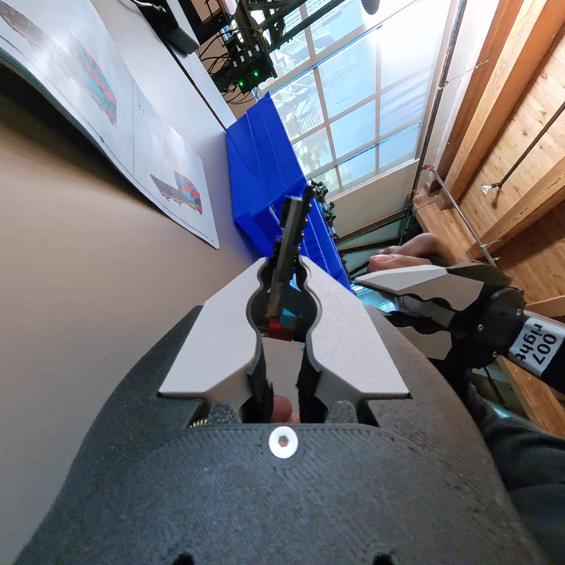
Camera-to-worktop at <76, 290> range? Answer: 0.1 m
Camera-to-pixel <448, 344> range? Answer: 0.2 m
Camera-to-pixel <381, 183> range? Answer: 4.5 m
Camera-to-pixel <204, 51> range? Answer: 1.9 m
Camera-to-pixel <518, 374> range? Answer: 3.7 m
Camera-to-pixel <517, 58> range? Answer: 2.3 m
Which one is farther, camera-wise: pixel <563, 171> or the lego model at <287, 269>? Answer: pixel <563, 171>
